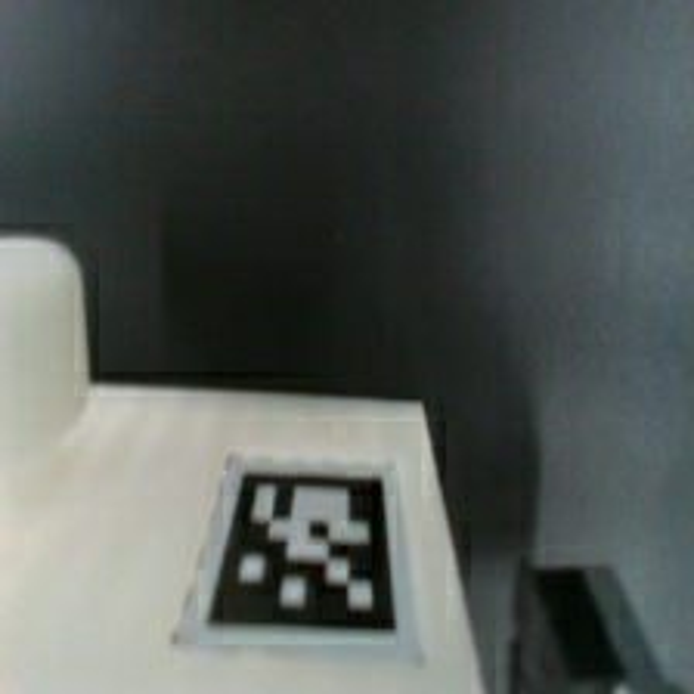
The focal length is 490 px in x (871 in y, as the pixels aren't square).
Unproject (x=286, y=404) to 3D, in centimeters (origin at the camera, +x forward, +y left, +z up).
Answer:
(8.3, 1.1, -0.6)

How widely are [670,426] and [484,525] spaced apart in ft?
0.111

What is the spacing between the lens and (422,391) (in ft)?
0.279

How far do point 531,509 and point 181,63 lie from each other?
7.3 cm

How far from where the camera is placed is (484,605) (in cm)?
9.3

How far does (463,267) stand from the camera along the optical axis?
82mm

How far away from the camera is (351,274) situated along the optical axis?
82 millimetres

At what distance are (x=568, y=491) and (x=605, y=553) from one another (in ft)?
0.034

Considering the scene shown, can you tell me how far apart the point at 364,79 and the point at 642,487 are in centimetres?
6.4

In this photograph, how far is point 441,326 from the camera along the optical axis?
83 millimetres

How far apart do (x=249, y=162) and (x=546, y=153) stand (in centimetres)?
4.8

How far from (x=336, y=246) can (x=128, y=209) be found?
0.034m

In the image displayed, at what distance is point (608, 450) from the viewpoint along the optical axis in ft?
0.286

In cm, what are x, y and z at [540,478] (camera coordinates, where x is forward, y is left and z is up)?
(8.8, -3.4, -1.4)

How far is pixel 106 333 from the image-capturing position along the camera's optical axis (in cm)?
8.3

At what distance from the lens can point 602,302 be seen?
0.083m

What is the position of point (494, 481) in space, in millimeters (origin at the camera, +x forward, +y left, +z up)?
(88, -26, -14)

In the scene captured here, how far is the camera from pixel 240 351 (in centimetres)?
8.4
